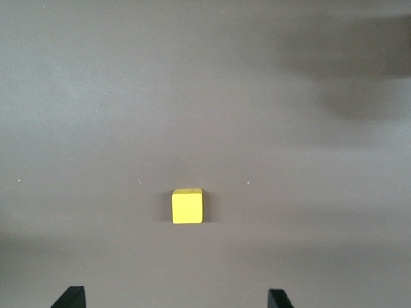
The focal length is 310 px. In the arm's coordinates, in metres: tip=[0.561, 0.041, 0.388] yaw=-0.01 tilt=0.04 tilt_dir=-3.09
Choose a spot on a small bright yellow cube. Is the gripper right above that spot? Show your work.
Small bright yellow cube: pixel (187, 206)
Spot straight below the gripper: (200, 194)
Offset right in the image ≈ -0.022 m
Offset up in the image ≈ -0.019 m
Image right, in the arm's axes = (cos(yaw), sin(yaw)) = (cos(-0.01), sin(-0.01)) = (1.000, -0.010)
Image up, in the arm's axes = (-sin(yaw), cos(yaw)) = (0.010, 1.000)
Move = offset right * image right + offset up * image up = -0.022 * (1.000, -0.010) + (-0.019) * (0.010, 1.000) = (-0.022, -0.019) m
New position = tip + move = (0.561, 0.041) + (-0.022, -0.019) = (0.539, 0.022) m
Length of the move = sqrt((-0.022)^2 + (-0.019)^2) = 0.029 m
Lined up (within 0.02 m)? 0.029 >= 0.02, so no
